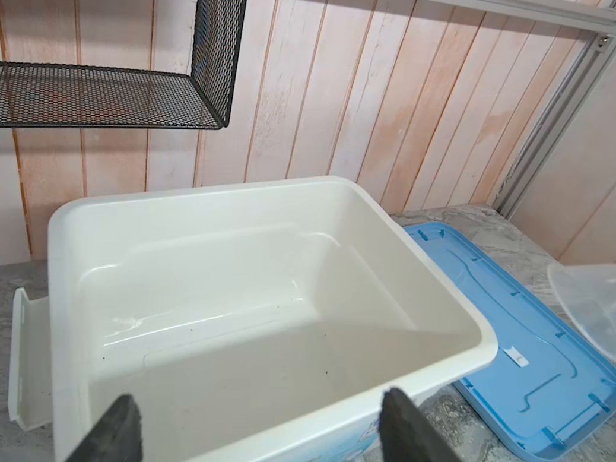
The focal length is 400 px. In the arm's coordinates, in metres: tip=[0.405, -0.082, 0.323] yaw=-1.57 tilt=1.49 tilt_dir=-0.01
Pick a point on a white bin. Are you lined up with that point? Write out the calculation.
White bin: at (248, 305)
Going straight down, the gripper lands: below the picture
Gap right in the picture ≈ 0.039 m
Gap up in the picture ≈ 0.300 m
Picture right, in the arm's axes = (cos(yaw), sin(yaw)) = (cos(-1.57), sin(-1.57)) = (0.001, -1.000)
Picture up, in the arm's axes = (-sin(yaw), cos(yaw)) = (1.000, 0.001)
Move = gap right × picture right + gap up × picture up = 0.039 × (0.001, -1.000) + 0.300 × (1.000, 0.001) = (0.300, -0.039) m
Target = tip + move = (0.405, -0.082) + (0.300, -0.039) = (0.705, -0.121) m
Length of the move = √(0.300² + (-0.039)²) = 0.303 m
Lined up (within 0.02 m)? 0.303 ≥ 0.02, so no
